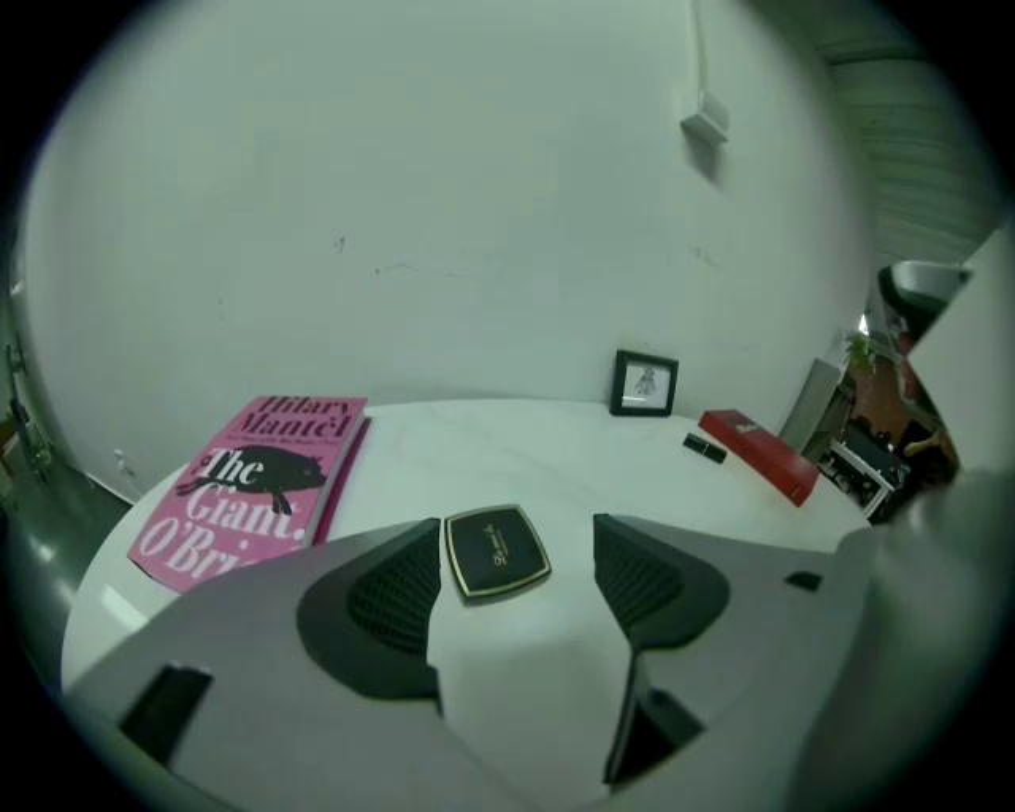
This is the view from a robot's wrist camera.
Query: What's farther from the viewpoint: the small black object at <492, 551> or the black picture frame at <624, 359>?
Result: the black picture frame
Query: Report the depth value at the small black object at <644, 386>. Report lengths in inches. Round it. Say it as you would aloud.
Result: sixteen inches
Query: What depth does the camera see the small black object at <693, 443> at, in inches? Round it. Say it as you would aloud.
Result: thirteen inches
